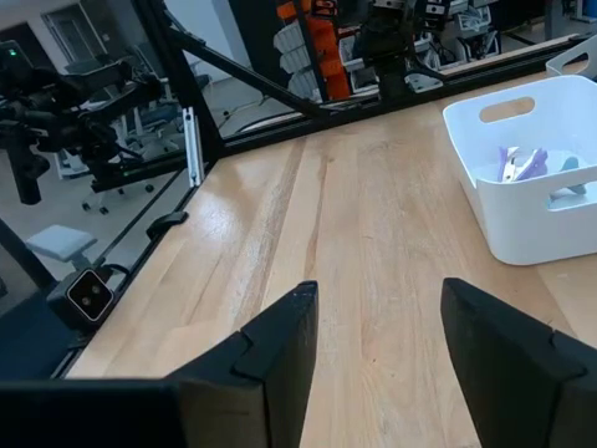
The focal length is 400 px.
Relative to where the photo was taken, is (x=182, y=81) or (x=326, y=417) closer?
(x=326, y=417)

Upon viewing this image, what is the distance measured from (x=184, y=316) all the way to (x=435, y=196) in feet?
0.837

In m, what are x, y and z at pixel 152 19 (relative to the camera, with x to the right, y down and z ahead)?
(-0.237, -0.334, 0.683)

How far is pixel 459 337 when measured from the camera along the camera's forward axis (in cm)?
9.0

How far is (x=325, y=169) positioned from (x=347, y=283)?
224 millimetres

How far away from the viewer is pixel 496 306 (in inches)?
3.22

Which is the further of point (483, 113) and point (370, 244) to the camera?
point (483, 113)

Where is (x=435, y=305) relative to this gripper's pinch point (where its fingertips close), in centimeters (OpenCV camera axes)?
(7.4, 3.7, 16.4)

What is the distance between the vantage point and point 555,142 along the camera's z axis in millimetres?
394

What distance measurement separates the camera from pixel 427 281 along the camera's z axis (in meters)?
0.292

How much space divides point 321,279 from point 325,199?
132 millimetres

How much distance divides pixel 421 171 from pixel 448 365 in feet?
0.816

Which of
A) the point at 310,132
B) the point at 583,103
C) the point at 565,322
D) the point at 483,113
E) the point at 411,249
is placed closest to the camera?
the point at 565,322

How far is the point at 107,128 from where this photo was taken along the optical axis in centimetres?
85.0

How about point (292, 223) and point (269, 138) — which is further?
point (269, 138)

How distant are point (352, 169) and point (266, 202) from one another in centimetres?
11.0

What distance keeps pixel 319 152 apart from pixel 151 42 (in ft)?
1.193

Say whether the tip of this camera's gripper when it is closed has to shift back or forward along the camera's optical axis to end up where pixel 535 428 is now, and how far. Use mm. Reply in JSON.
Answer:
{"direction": "back", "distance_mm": 47}

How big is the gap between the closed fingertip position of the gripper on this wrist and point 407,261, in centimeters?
22.1

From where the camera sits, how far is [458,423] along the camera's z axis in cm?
20.2

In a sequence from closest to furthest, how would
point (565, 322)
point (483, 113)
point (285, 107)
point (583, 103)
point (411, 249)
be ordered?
point (565, 322)
point (411, 249)
point (583, 103)
point (483, 113)
point (285, 107)

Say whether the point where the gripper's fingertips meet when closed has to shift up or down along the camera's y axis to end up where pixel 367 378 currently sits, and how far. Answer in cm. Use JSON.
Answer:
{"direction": "down", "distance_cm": 7.5}

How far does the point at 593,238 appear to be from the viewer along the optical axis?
261 millimetres

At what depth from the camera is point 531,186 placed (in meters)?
0.257

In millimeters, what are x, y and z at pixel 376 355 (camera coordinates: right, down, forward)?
(50, 84, 255)

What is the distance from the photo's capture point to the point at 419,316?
0.268 m

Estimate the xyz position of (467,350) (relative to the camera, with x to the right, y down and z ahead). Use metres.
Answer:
(0.037, 0.028, 0.086)
